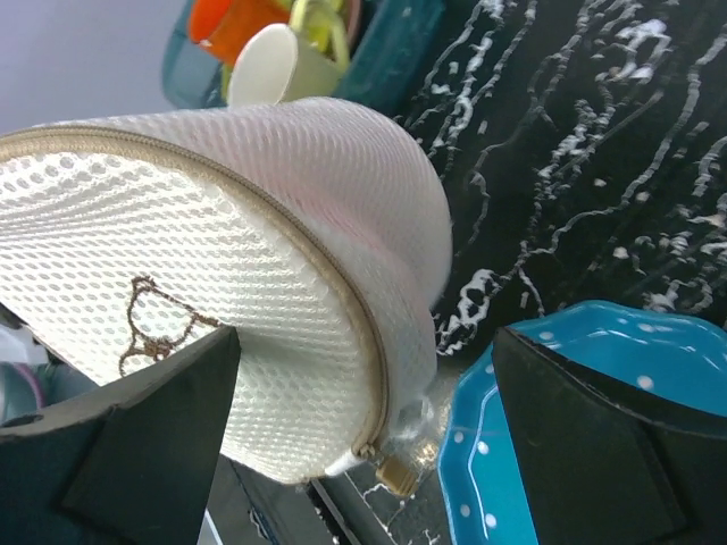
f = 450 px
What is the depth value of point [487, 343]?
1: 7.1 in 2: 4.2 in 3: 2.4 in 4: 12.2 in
4
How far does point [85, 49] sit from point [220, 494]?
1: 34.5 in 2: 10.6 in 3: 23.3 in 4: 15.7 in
3
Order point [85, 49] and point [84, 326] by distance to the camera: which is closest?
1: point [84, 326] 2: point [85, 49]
1
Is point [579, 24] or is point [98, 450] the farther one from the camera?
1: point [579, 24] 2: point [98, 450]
1
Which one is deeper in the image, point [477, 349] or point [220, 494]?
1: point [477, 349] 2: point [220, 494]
2
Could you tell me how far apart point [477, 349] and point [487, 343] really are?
0.3 in
